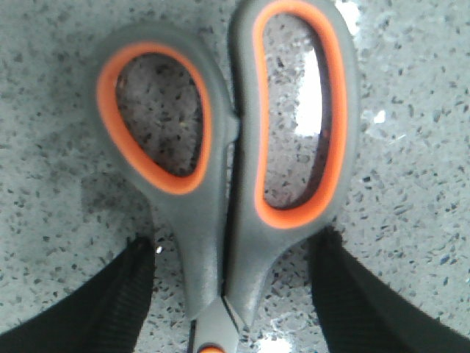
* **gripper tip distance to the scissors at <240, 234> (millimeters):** 11
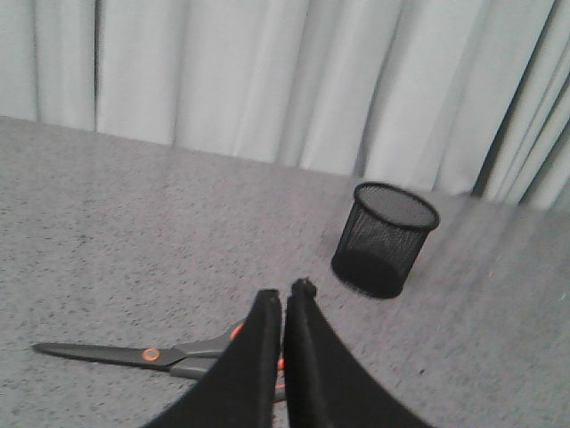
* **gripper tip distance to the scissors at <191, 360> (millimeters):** 235
